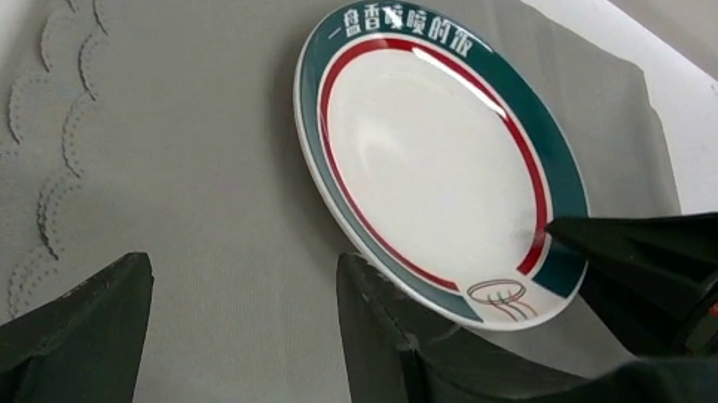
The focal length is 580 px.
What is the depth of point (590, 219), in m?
0.324
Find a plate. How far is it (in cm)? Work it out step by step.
Position in the image: (434, 167)
Opposite edges: (329, 14), (555, 317)
Span in pixels = √((555 - 329)² + (317 - 14)²) = 378 px
Physical span ≈ 20.0 cm
Depth = focal length × physical span / span in pixels = 580 × 20.0 / 378 = 30.7 cm
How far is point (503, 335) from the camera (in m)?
0.314
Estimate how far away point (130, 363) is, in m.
0.127
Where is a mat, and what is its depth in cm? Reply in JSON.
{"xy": [198, 136], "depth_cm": 25.9}
